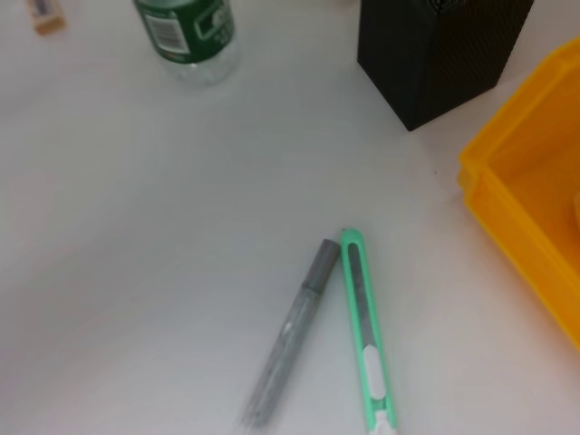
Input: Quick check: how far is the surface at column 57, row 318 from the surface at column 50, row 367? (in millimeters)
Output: About 29 mm.
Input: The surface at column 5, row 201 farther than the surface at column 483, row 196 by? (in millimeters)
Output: by 73 mm
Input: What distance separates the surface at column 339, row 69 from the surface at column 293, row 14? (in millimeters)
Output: roughly 63 mm
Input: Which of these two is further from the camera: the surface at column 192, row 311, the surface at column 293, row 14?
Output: Farther: the surface at column 293, row 14
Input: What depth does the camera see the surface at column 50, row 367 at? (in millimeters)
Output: It's about 325 mm away.
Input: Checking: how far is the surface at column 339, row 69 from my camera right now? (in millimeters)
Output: It's roughly 397 mm from the lens.
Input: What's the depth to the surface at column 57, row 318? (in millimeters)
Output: Depth: 336 mm.
